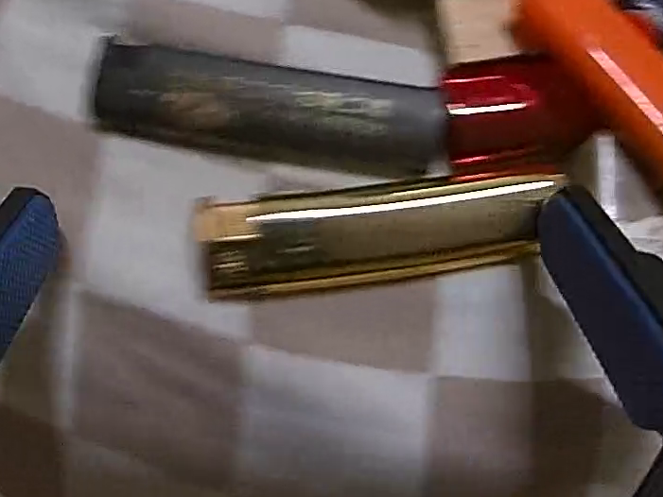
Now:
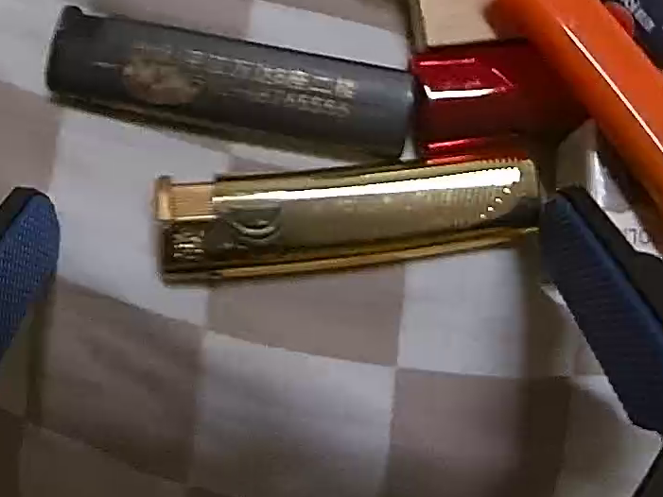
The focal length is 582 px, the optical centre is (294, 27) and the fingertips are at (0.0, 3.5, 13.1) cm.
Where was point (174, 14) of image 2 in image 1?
[208, 41]
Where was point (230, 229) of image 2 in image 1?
[271, 247]
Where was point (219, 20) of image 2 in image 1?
[253, 45]
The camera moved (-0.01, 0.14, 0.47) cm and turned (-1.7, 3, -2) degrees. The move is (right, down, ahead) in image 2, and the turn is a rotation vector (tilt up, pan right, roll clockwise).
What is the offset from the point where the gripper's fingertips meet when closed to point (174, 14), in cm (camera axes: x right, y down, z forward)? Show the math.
Same point in image 1: (208, 41)
Lens distortion: small
Without the rotation = (208, 41) rotated by (1.7, -3, 2) degrees = (176, 20)
Shift in y = 20 - 14 = 6 px, too small to triangulate
Depth by eye: about 13.7 cm
Right of the camera = (x - centre x) * depth / focal length = (174 - 294) * 13.7 / 582 = -2.8 cm
Down from the camera = (y - centre y) * depth / focal length = (14 - 27) * 13.7 / 582 = -0.3 cm
From the fingertips = (right, down, depth) - fingertips = (-2.8, -0.3, 13.7) - (0.0, 3.5, 13.1) = (-2.8, -3.8, 0.6) cm
Would closing now pinch that exact spot? no
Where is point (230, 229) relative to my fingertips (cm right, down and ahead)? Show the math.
Same point in image 1: (271, 247)
Lens distortion: small
Without the rotation = (271, 247) rotated by (1.7, -3, 2) degrees = (233, 227)
Shift in x = 233 - 230 = 3 px, too small to triangulate
Depth by eye: about 11.0 cm
Right of the camera: about -1.3 cm
Down from the camera: about 4.0 cm
From the fingertips = (right, down, depth) - fingertips = (-1.3, 4.0, 11.0) - (0.0, 3.5, 13.1) = (-1.3, 0.5, -2.1) cm
Would closing now pinch that exact spot? yes
